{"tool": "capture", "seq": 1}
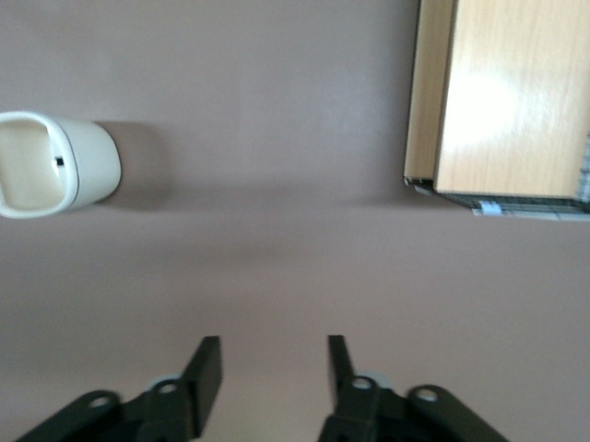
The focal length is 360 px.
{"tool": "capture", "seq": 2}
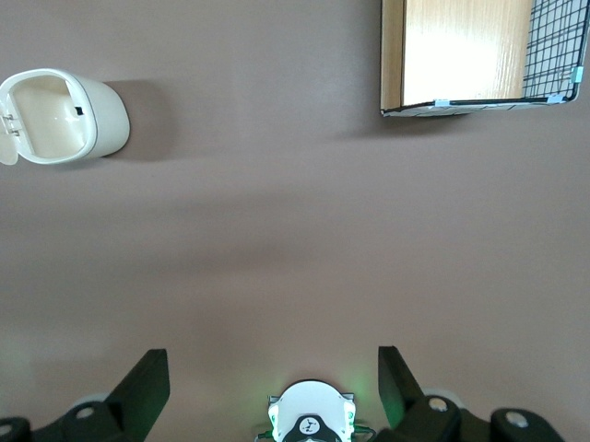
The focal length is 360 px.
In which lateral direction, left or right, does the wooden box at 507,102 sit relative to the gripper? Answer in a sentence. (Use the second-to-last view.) Pretty sure it's right.
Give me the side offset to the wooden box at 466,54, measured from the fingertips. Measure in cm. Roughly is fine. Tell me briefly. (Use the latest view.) Estimate: 22 centimetres right.
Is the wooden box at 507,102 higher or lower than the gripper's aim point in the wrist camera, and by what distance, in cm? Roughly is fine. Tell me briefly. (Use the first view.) Estimate: 15 centimetres up.
